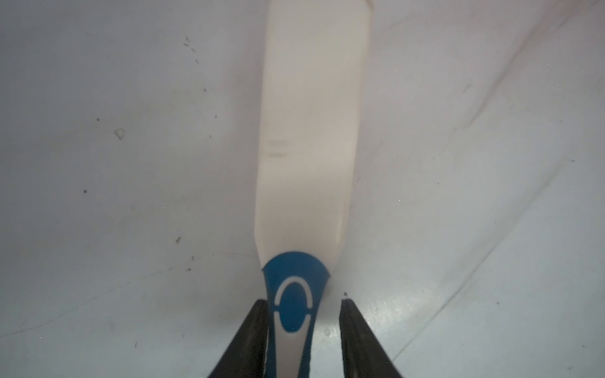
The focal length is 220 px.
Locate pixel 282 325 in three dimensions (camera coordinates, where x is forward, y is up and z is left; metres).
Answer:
(0.071, -0.040, 0.006)

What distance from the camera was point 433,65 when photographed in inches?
3.95

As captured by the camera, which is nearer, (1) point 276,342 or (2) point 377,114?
(1) point 276,342

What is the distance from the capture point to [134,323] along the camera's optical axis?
0.107 meters

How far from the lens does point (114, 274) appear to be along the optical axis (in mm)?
105

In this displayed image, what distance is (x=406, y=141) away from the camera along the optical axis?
10.2 cm

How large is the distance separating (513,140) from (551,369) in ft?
0.363

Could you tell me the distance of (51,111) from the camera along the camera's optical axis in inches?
3.93

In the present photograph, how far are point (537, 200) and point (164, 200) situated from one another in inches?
6.94

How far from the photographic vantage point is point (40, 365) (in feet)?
0.350

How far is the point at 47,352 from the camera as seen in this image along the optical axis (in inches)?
4.19

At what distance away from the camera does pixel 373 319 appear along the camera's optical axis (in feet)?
0.357

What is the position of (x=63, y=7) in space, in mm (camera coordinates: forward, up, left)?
(97, 74, 103)

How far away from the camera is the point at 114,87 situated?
0.100 m

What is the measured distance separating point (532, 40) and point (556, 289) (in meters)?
0.112

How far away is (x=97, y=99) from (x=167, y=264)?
76 millimetres

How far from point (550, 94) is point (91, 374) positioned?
249 mm

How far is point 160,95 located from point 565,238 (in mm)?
202

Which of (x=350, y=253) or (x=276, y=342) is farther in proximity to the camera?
(x=350, y=253)

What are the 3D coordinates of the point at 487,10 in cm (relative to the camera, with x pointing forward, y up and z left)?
(9.9, 7.6, -8.4)

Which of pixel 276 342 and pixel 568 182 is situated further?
pixel 568 182
